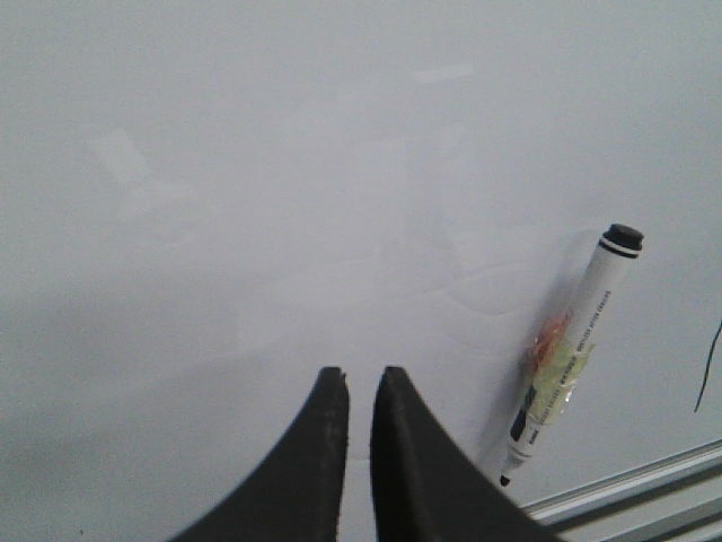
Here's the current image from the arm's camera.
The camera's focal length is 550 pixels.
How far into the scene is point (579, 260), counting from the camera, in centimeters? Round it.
I'd estimate 24 centimeters.
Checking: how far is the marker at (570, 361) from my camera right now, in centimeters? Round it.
The depth is 25 centimeters.
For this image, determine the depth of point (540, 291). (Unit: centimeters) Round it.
Close to 24 centimeters.
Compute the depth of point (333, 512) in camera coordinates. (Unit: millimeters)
That's 67 millimeters.
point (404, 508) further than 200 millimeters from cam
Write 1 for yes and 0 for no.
0
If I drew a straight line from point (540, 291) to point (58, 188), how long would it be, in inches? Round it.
7 inches
